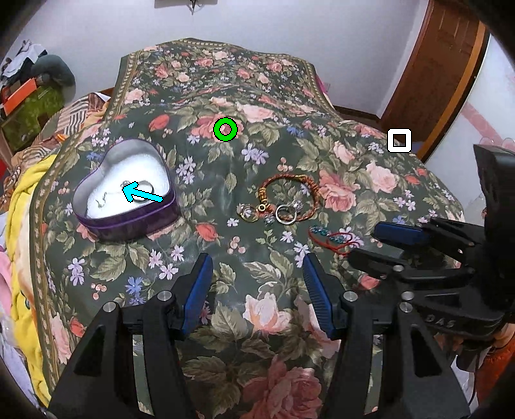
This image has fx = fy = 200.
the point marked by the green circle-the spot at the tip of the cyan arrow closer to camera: The spot at the tip of the cyan arrow.
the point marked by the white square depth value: 158.9 cm.
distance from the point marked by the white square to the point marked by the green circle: 212.3 cm.
